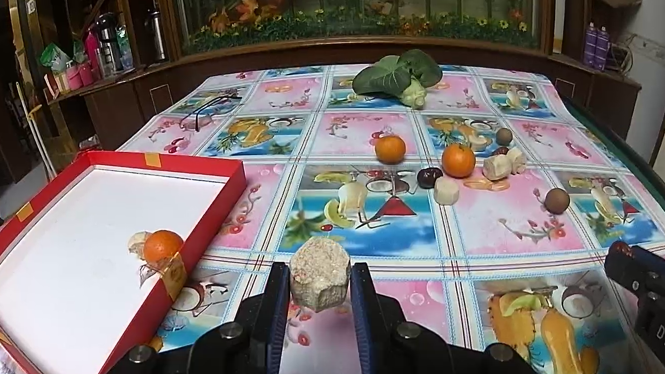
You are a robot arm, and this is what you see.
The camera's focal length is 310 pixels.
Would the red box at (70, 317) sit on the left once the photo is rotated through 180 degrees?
no
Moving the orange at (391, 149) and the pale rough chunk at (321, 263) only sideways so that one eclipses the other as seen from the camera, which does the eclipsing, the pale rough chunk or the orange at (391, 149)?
the pale rough chunk
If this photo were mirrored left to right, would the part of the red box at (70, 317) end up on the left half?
no
